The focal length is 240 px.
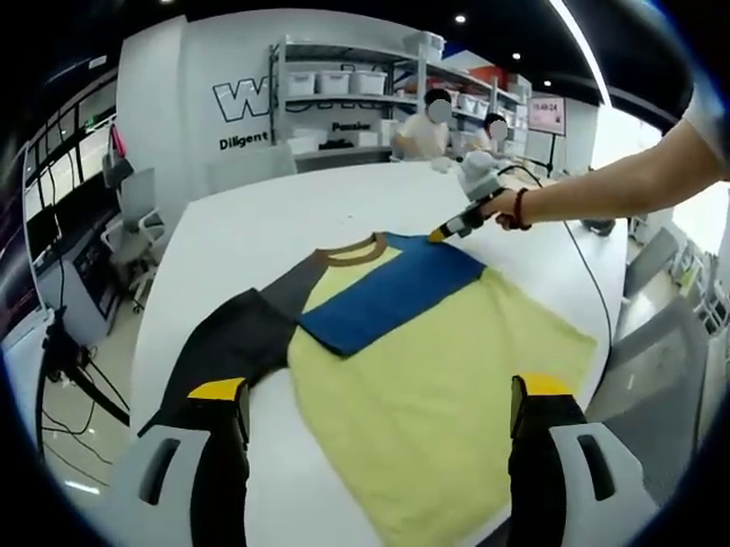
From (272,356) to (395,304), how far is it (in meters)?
0.169

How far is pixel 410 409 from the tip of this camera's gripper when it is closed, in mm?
120

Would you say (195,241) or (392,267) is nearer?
(392,267)

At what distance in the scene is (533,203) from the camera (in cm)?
28.9

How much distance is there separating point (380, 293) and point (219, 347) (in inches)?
8.93

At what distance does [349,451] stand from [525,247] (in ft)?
1.722

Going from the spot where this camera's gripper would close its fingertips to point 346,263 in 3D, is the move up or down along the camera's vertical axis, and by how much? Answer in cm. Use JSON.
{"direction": "up", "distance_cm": 6.5}

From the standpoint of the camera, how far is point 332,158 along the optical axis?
2546 millimetres

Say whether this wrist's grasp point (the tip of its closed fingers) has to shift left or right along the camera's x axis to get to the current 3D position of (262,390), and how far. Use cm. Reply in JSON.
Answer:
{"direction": "left", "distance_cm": 11.0}

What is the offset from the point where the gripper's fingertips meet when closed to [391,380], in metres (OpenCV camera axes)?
(0.025, 0.060, 0.107)

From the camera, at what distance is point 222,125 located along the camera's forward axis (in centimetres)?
178.5

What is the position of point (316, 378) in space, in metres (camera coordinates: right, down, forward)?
(-0.056, 0.110, 0.230)

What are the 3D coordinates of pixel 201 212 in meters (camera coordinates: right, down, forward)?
(-0.579, -0.207, 0.663)

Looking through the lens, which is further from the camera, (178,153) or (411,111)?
(411,111)

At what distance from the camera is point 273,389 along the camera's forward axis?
0.217 metres

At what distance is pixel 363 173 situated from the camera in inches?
38.34

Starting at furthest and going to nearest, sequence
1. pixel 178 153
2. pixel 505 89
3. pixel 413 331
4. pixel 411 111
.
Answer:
pixel 505 89 → pixel 411 111 → pixel 178 153 → pixel 413 331

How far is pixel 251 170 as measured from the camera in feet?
3.142

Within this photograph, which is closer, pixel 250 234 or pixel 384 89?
pixel 250 234

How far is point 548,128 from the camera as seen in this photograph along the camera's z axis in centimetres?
144.8

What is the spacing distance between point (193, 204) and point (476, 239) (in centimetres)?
100.0

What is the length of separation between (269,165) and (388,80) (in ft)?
8.397

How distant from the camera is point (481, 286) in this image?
35.5cm

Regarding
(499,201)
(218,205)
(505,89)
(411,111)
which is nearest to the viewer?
(499,201)

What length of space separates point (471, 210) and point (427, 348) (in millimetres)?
246

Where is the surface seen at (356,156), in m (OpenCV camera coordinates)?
(-0.169, -1.414, 2.704)

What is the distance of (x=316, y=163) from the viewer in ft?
8.088
